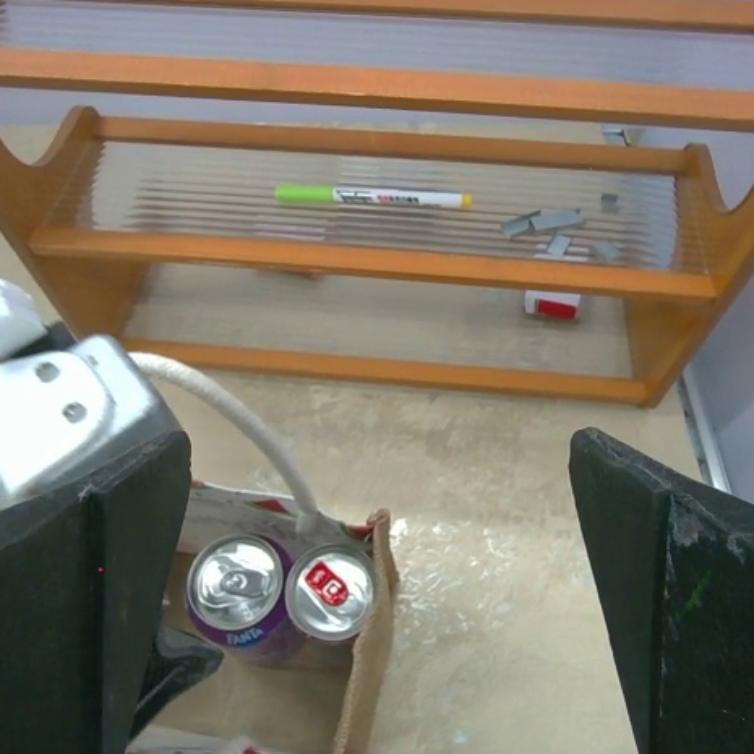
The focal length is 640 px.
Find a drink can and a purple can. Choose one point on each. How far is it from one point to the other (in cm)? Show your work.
Drink can: at (331, 584), depth: about 34.1 cm
Purple can: at (237, 576), depth: about 36.2 cm
Difference in the image plane: about 5.6 cm
Depth difference = 36.2 - 34.1 = 2.1 cm
Straight-line distance = sqrt(difference in the image plane^2 + depth difference^2) = sqrt(5.6^2 + 2.1^2) = 6.0 cm
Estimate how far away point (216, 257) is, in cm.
43.2
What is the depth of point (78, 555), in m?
0.10
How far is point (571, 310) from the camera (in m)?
0.58
